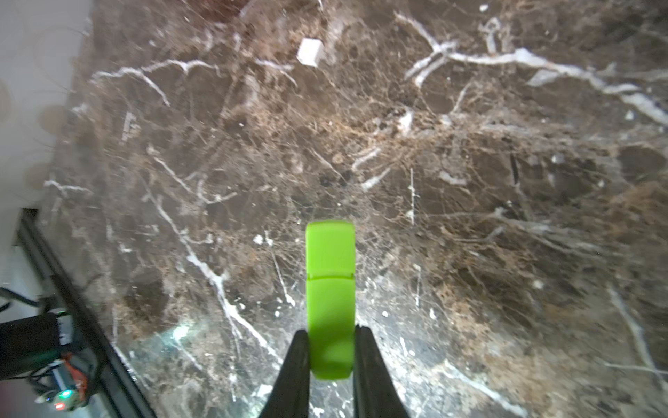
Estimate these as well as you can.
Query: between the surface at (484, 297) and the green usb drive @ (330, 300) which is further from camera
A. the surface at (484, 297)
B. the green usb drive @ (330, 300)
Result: A
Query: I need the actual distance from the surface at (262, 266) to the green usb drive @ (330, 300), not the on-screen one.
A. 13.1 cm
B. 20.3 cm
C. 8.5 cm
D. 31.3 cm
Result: A
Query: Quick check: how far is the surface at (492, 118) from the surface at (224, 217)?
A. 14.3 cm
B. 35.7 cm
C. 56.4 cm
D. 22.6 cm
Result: D
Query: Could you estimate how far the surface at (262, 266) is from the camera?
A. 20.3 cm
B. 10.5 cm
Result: A
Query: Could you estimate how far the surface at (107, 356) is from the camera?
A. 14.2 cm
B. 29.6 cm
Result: B
